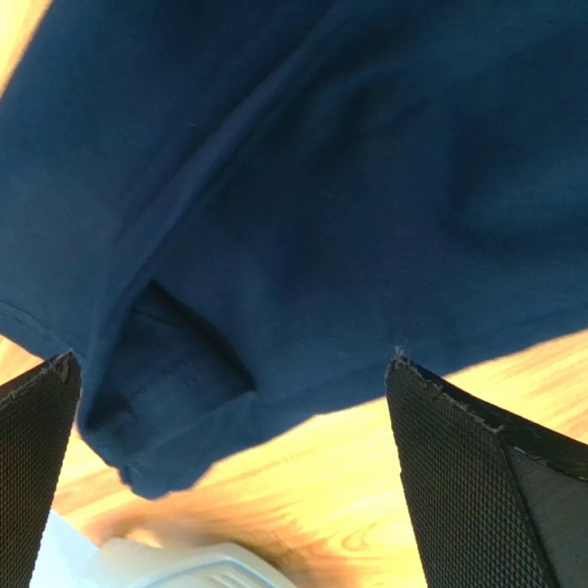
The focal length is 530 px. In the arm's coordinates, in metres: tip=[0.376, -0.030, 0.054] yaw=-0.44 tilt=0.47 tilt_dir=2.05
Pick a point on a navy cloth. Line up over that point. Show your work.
Navy cloth: at (289, 186)
Where the gripper would land: (272, 299)
Error right in the picture ≈ 0.001 m
Error up in the picture ≈ 0.038 m
Picture right, in the arm's axes = (cos(yaw), sin(yaw)) = (cos(-0.44), sin(-0.44)) = (0.905, -0.426)
Picture up, in the arm's axes = (-sin(yaw), cos(yaw)) = (0.426, 0.905)
Move = error right × picture right + error up × picture up = 0.001 × (0.905, -0.426) + 0.038 × (0.426, 0.905) = (0.017, 0.034) m
Goal = tip + move = (0.376, -0.030) + (0.017, 0.034) = (0.393, 0.004) m
Distance to move = √(0.017² + 0.034²) = 0.038 m
Lined up already (within 0.02 m)? 0.038 ≥ 0.02, so no
